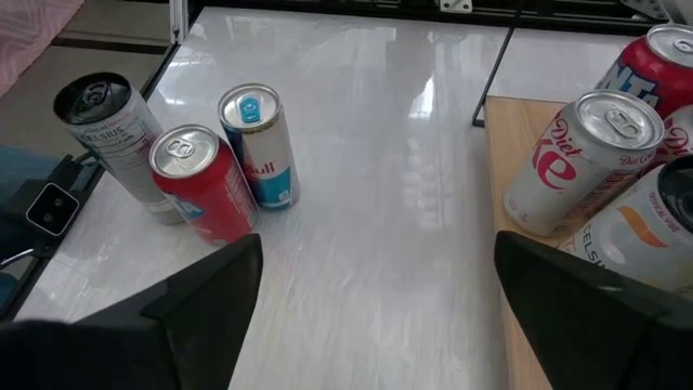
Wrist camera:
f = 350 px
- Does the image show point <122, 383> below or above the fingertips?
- Below
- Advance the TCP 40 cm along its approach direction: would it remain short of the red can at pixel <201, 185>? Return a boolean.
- False
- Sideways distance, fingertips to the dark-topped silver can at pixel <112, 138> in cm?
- 18.3 cm to the left
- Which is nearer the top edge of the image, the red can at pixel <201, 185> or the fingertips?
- The red can at pixel <201, 185>
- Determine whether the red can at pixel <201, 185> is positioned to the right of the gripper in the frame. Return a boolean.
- False
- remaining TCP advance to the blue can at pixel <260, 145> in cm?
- 18.9 cm
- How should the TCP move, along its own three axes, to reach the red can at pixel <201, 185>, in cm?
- 12.0 cm to the left, 3.1 cm down and 15.6 cm forward
